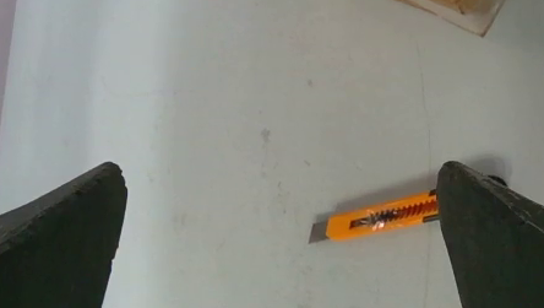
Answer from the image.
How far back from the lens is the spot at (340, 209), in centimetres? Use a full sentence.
The spot at (340, 209) has a depth from the camera of 49.3 centimetres.
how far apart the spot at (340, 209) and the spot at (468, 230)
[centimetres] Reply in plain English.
Straight-line distance, the spot at (340, 209) to the spot at (468, 230): 37.1 centimetres.
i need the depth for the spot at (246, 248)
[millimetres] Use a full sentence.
The spot at (246, 248) is at a depth of 550 millimetres.
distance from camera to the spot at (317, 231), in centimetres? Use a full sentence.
The camera is separated from the spot at (317, 231) by 50.4 centimetres.
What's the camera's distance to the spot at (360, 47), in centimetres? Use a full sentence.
The camera is separated from the spot at (360, 47) by 48.5 centimetres.
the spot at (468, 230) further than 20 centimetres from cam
No.
